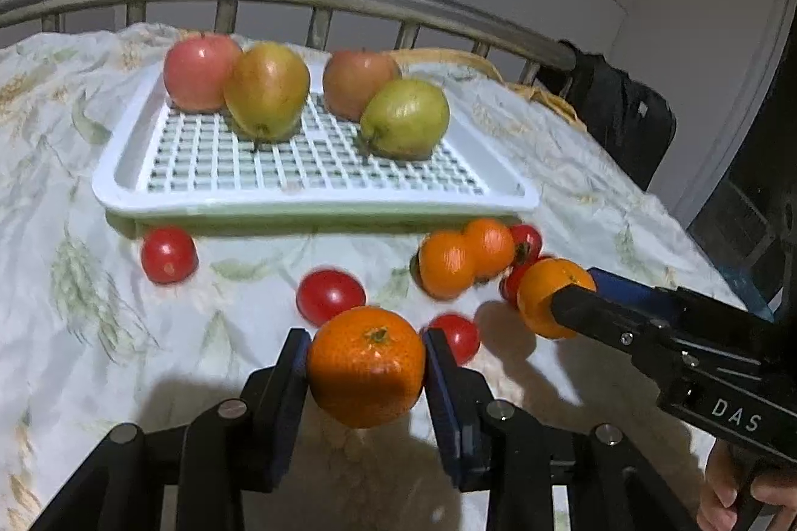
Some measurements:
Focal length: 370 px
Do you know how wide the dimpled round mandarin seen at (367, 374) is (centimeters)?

I'd put it at 3.6 centimeters.

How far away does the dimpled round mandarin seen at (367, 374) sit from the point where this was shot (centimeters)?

Its depth is about 9.9 centimeters.

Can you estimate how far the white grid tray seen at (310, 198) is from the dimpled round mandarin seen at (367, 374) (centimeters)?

My estimate is 11.9 centimeters.

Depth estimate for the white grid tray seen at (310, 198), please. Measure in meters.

0.197 meters, roughly.

